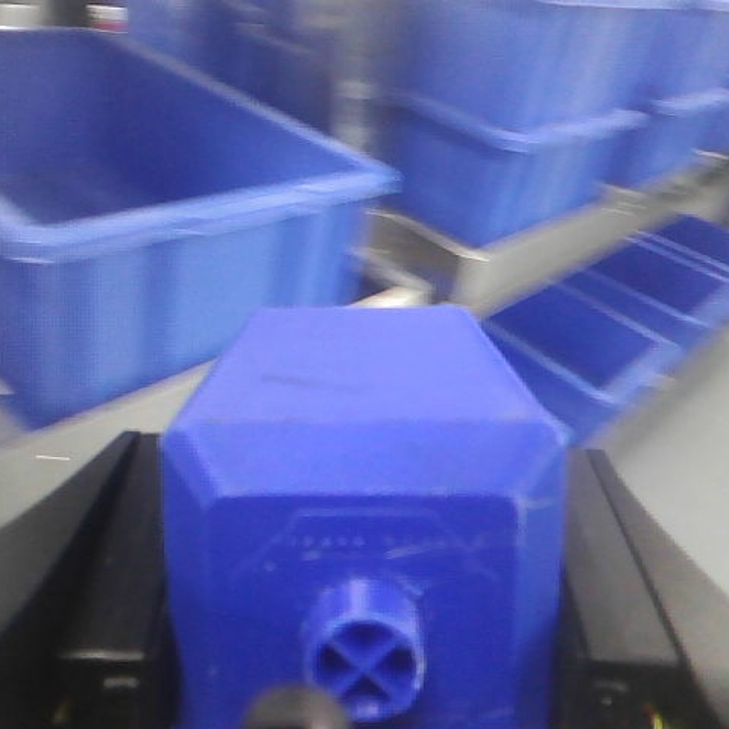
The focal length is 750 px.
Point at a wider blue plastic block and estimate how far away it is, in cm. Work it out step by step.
Position in the image: (363, 467)
Edge pixels: (164, 517), (562, 517)
Apparent span = 562 − 164 = 398 px
Real span ≈ 4.3 cm
Depth = focal length × real span / apparent span = 750 × 4.3 / 398 = 8.1 cm
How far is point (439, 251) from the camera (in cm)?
94.7
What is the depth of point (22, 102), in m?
0.864
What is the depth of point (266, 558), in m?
0.078
